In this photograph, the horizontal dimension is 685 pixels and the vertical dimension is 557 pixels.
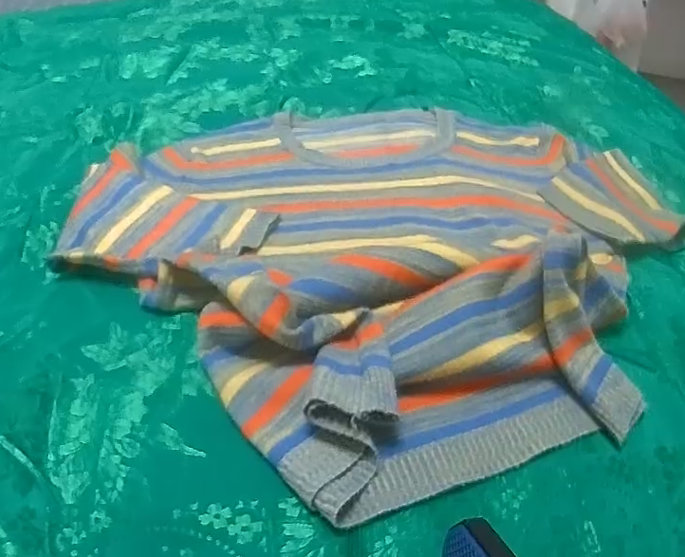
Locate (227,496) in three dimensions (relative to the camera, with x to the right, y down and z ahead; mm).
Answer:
(-57, 113, 285)

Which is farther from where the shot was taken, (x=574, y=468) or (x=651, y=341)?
(x=651, y=341)

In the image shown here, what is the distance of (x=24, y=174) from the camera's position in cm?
52.8

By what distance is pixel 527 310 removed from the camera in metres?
0.351

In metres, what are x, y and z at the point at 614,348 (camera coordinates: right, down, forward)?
(0.195, 0.042, 0.384)

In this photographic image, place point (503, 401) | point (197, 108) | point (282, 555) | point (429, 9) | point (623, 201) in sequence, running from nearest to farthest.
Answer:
point (282, 555)
point (503, 401)
point (623, 201)
point (197, 108)
point (429, 9)

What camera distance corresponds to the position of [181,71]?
2.346 ft

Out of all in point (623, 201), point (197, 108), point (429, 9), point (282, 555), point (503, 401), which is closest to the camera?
point (282, 555)

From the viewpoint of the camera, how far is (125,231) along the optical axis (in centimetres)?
43.5

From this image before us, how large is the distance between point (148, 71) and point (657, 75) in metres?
2.535

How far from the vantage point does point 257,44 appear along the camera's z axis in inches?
31.06

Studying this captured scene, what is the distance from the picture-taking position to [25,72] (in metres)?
0.773

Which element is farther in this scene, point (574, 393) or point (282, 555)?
point (574, 393)

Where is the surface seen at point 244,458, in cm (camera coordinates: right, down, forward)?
(-5.1, 9.7, 30.2)

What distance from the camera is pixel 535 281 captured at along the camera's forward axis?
346 mm

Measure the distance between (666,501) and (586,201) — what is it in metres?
0.285

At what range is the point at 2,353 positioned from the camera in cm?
34.9

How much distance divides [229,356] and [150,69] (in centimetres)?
53.8

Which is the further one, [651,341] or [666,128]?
[666,128]

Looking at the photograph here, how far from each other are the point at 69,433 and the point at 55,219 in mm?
235

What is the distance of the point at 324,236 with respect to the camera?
17.67 inches

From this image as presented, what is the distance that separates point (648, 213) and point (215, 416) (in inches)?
17.12

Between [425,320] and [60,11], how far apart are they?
3.613 ft
